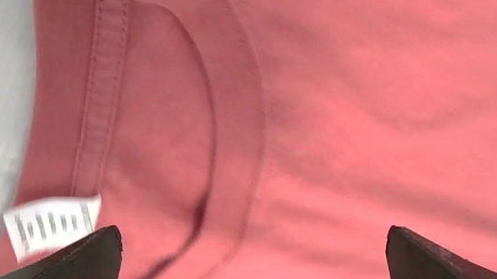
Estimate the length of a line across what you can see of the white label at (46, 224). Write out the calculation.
Physical size ≈ 3.4 cm
Opposite edges: (9, 237), (100, 206)
Size in the image = √((100 - 9)² + (237 - 206)²) = 96 px
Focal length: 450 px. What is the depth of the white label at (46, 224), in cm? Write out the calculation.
Depth = focal length · physical size / size in the image = 450 · 3.4 / 96 = 15.9 cm
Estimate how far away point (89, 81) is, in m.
0.16
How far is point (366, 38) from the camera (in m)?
0.17
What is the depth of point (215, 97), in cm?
17.0
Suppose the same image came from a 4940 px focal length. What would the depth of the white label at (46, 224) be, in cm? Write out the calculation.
Depth = focal length · physical size / size in the image = 4940 · 3.4 / 96 = 175.0 cm
